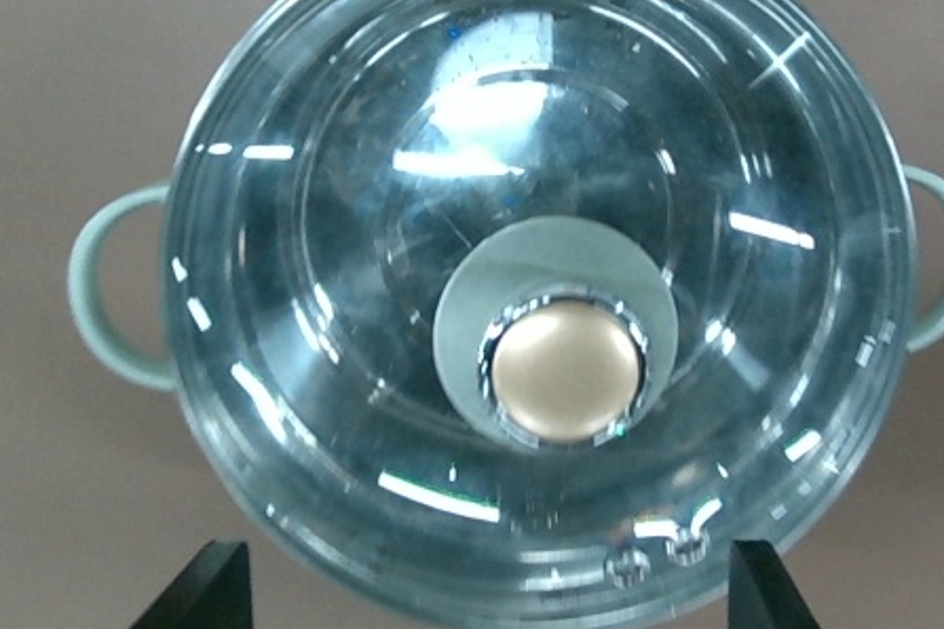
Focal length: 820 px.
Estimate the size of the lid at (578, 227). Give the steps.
Real span ~ 24.5 cm
Edge pixels: (272, 534), (799, 7)
Apparent span = sqrt((799 - 272)**2 + (534 - 7)**2) = 745 px
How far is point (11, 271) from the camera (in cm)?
38.5
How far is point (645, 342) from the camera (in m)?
0.215
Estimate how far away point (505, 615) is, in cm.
28.6
